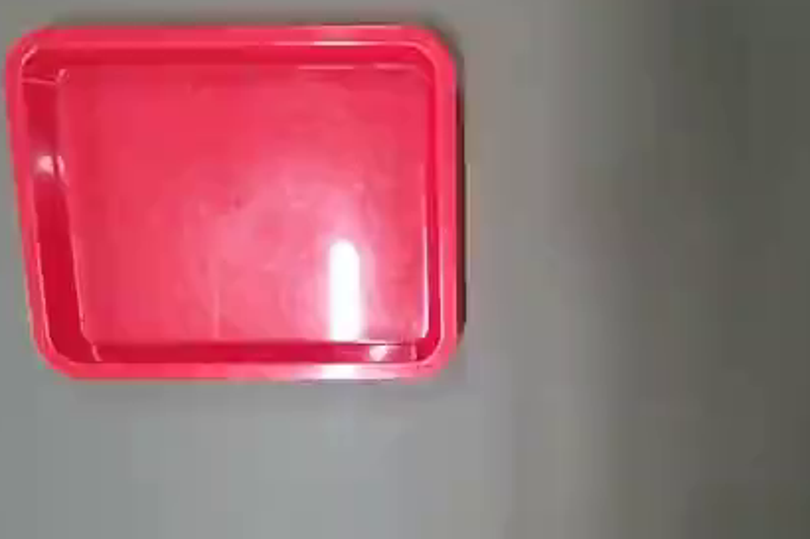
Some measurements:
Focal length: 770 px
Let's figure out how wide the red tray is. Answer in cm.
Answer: 33.8
